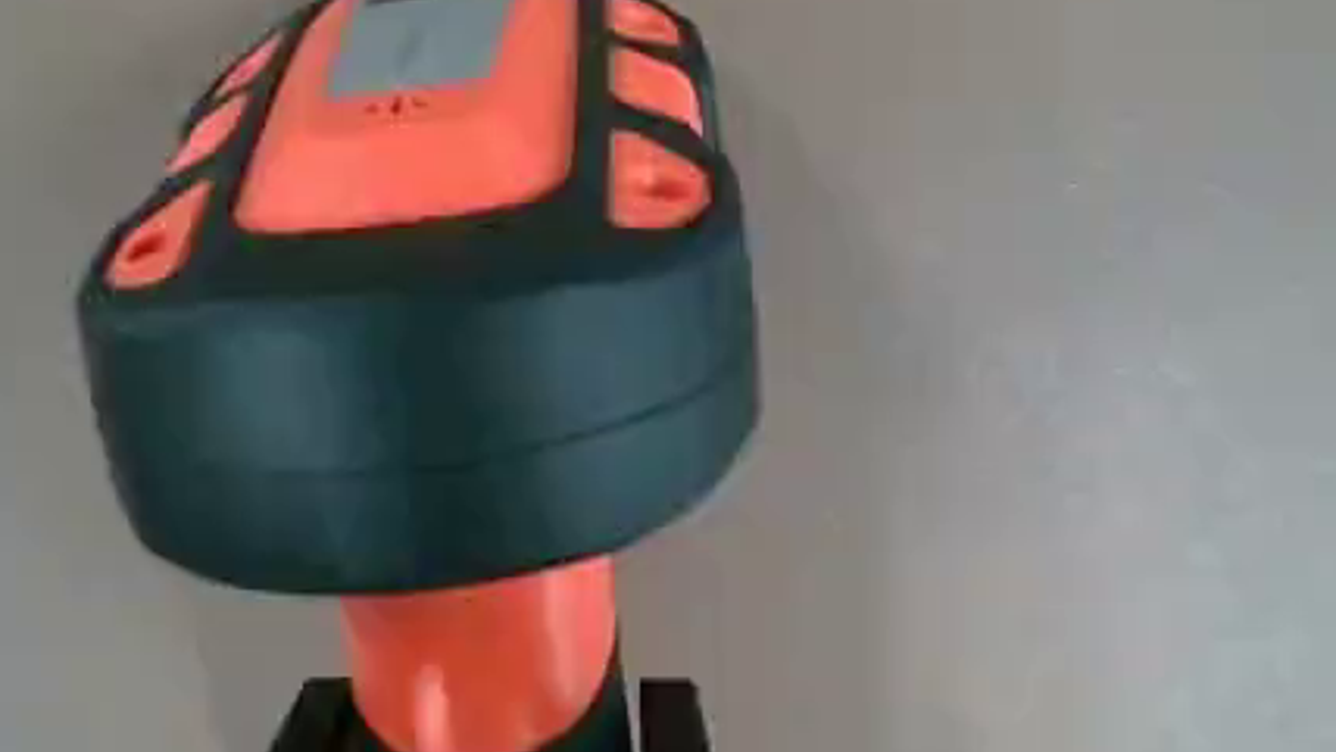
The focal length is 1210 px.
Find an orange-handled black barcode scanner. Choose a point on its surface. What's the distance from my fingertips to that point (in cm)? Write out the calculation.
Where the fingertips would meet: at (502, 731), depth ~ 15.6 cm
Orange-handled black barcode scanner: at (416, 326), depth ~ 10.2 cm
Forward = object depth - fingertip depth = 10.2 - 15.6 = -5.4 cm
Right of the fingertips ~ -0.4 cm
Down from the fingertips ~ -5.3 cm
Total distance = sqrt(forward**2 + right**2 + down**2) = sqrt((-5.4)**2 + (-0.4)**2 + (-5.3)**2) = 7.6 cm
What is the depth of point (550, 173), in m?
0.117
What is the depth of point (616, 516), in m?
0.108
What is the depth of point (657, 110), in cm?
13.1
